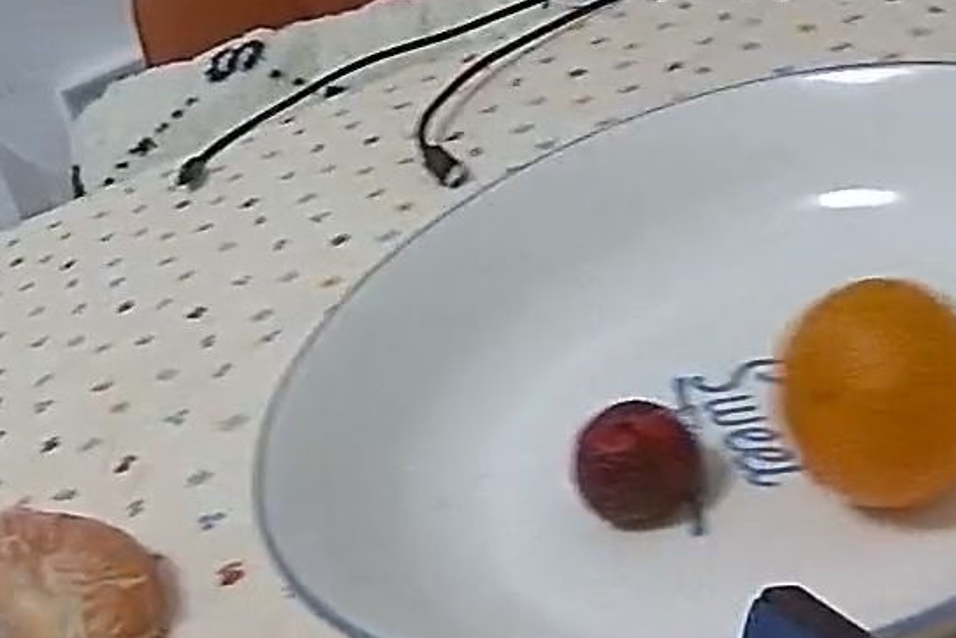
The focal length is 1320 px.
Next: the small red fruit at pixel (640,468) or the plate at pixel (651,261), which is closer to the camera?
the small red fruit
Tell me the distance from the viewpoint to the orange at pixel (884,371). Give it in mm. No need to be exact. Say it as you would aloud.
two hundred fifteen millimetres
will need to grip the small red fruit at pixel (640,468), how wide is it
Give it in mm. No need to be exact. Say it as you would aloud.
twenty-six millimetres
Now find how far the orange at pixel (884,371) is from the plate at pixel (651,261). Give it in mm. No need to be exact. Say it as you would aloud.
one hundred sixteen millimetres
